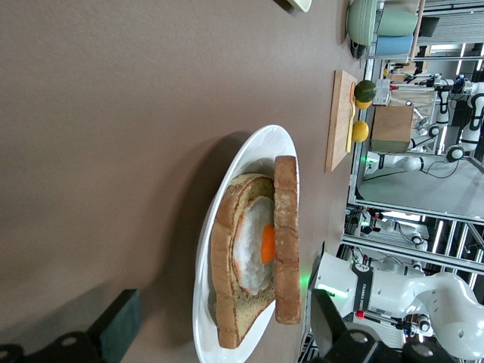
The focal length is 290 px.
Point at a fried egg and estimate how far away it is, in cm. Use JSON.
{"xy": [254, 274], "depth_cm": 25.0}
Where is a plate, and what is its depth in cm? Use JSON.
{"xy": [271, 141], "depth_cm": 26.5}
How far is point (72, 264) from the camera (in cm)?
13.3
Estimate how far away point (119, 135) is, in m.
0.146
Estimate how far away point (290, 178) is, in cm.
23.6
